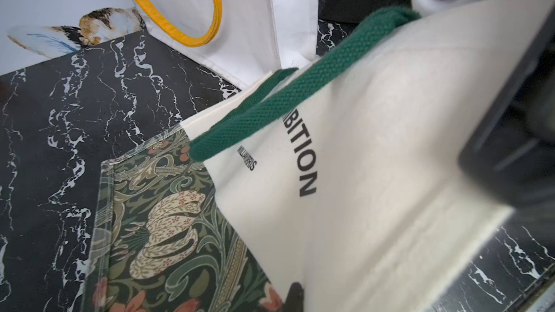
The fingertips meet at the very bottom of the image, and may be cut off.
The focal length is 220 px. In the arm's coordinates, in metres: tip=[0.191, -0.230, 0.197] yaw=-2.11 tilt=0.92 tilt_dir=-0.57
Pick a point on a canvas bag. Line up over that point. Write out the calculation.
Canvas bag: at (247, 33)
Spot straight below the gripper: (307, 295)
Gap right in the picture ≈ -0.078 m
Gap up in the picture ≈ 0.300 m
Picture right, in the arm's axes = (cos(yaw), sin(yaw)) = (cos(-2.11), sin(-2.11)) = (-0.513, -0.858)
Picture up, in the arm's axes = (-sin(yaw), cos(yaw)) = (0.858, -0.513)
Move = gap right × picture right + gap up × picture up = -0.078 × (-0.513, -0.858) + 0.300 × (0.858, -0.513) = (0.297, -0.087) m
Target = tip + move = (0.191, -0.230) + (0.297, -0.087) = (0.488, -0.317) m
Length of the move = √(0.297² + (-0.087)²) = 0.309 m
Lined up already (within 0.02 m)? 0.309 ≥ 0.02, so no
